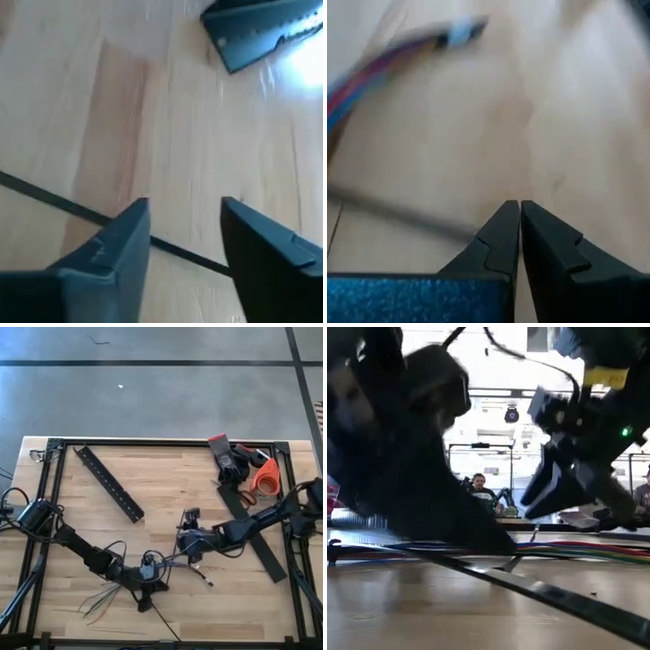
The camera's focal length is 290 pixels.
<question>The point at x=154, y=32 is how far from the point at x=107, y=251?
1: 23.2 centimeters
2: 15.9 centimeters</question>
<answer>2</answer>
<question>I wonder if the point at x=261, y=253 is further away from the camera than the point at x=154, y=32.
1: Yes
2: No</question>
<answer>2</answer>
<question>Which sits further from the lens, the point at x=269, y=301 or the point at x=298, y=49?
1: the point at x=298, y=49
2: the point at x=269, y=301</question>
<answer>1</answer>
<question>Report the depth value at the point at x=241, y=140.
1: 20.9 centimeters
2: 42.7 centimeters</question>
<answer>1</answer>
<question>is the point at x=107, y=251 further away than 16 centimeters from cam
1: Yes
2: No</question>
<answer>2</answer>
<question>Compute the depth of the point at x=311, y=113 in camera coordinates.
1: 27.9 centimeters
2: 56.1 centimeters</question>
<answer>1</answer>
